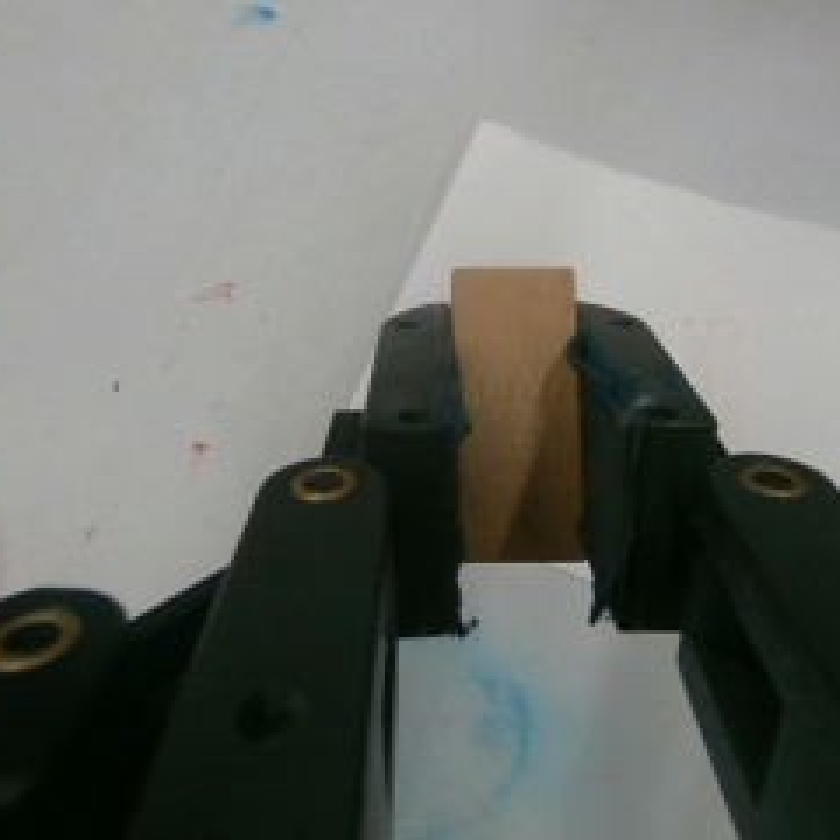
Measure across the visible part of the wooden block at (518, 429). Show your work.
Actual size ~ 3.9 cm
Endpoints: (513, 266), (523, 556)
Size in the image = sqrt((523 - 513)**2 + (556 - 266)**2) = 290 px
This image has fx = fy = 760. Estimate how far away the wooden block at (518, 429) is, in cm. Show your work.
Distance = focal length * actual size / size in the image = 760 * 3.9 / 290 = 10.2 cm
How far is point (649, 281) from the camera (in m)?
0.19
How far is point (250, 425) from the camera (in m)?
0.19
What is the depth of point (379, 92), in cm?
21.8
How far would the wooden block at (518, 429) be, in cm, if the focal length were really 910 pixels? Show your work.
Distance = focal length * actual size / size in the image = 910 * 3.9 / 290 = 12.2 cm
